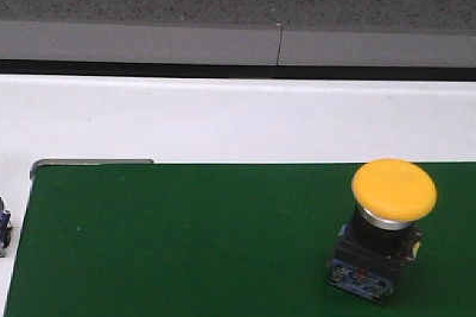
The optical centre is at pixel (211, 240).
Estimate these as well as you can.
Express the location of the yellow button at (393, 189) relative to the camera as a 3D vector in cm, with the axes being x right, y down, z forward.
(8.6, -2.4, 27.5)
